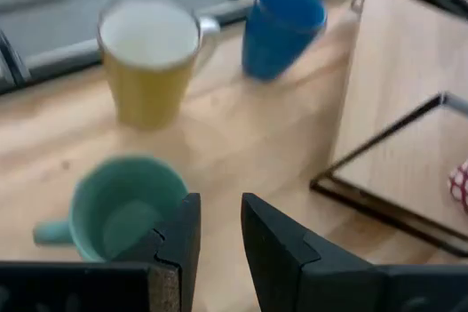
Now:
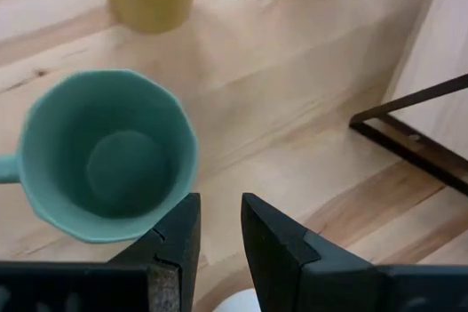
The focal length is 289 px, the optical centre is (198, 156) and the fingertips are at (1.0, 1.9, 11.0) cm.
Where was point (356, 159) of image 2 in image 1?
[320, 213]
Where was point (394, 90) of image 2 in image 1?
[334, 153]
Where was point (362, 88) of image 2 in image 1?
[312, 160]
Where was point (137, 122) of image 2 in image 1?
[145, 195]
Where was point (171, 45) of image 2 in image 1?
[165, 139]
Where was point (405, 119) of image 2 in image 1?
[347, 177]
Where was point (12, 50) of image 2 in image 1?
[46, 149]
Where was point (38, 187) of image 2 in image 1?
[81, 240]
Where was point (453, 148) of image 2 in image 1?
[389, 195]
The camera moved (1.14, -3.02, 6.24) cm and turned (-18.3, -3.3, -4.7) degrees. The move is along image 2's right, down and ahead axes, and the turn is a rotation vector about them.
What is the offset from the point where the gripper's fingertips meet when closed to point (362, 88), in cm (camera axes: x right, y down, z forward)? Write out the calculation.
In image 1: (312, 160)
Lens distortion: small, but the shift is too small to rely on once the turn is undone
Depth ~ 27.8 cm
Right of the camera ~ 16.0 cm
Down from the camera ~ -6.6 cm
From the fingertips = (right, down, depth) - fingertips = (16.0, -6.6, 27.8) - (1.0, 1.9, 11.0) = (15.0, -8.5, 16.8) cm
Between the fingers? no
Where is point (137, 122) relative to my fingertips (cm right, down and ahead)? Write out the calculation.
In image 1: (145, 195)
Lens distortion: small
Corrected for the turn = (145, 195) rotated by (18.3, 3.3, 4.7) degrees = (163, 98)
Parallax in x = 163 - 137 = 26 px
Pixels from centre = 163 - 198 = -35 px
Depth = (focal length * move right - pixels from centre * move ahead) / parallax = (289 * 1.14 - (-35) * 6.24) / 26 = (329.46 - (-218.4)) / 26 = 547.86 / 26 = 21.1 cm
Right of the camera = (x - centre x) * depth / focal length = (137 - 198) * 21.1 / 289 = -4.5 cm
Down from the camera = (y - centre y) * depth / focal length = (122 - 156) * 21.1 / 289 = -2.5 cm
From the fingertips = (right, down, depth) - fingertips = (-4.5, -2.5, 21.1) - (1.0, 1.9, 11.0) = (-5.5, -4.4, 10.1) cm
Between the fingers? no
